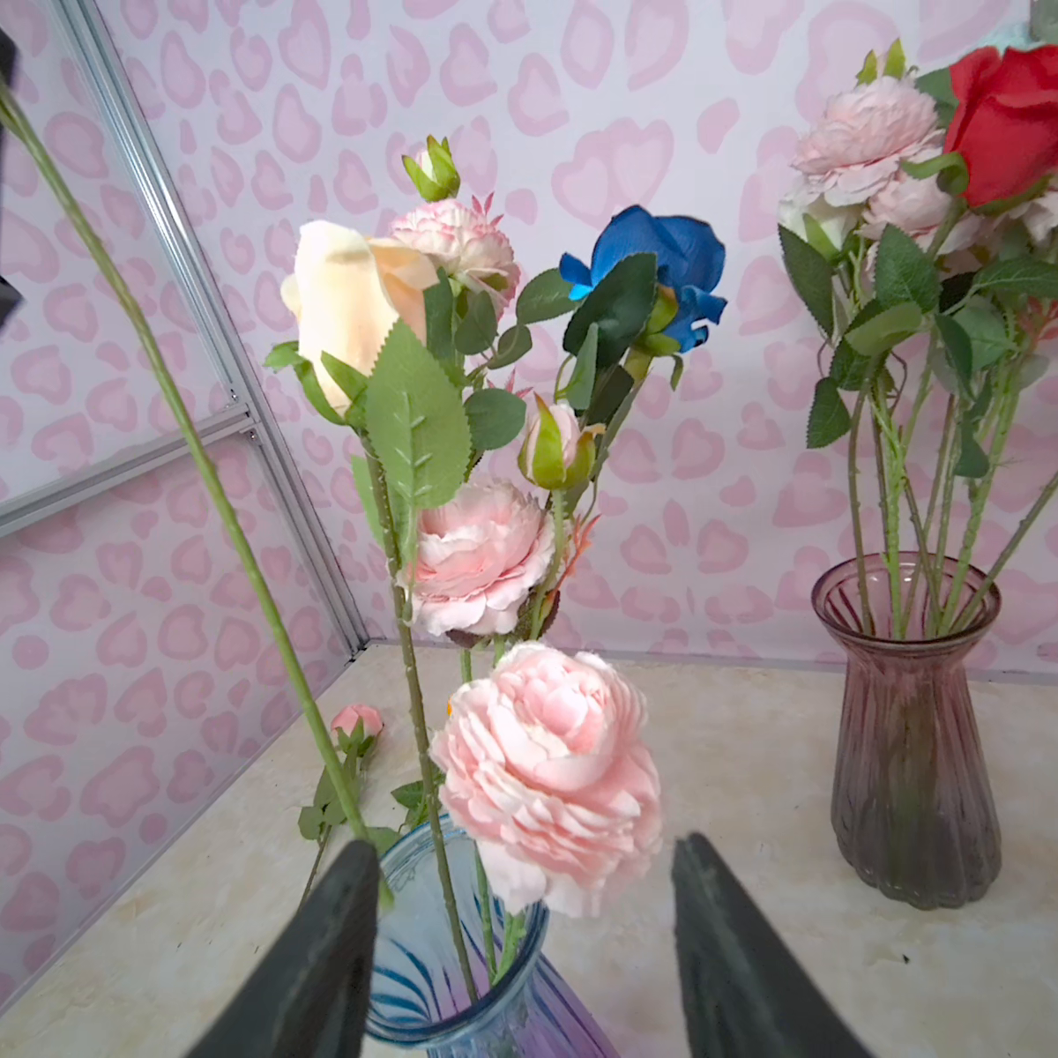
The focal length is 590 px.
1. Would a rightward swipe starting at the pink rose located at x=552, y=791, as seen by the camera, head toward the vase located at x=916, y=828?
yes
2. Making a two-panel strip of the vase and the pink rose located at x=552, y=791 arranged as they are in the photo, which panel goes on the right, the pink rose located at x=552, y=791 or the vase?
the vase
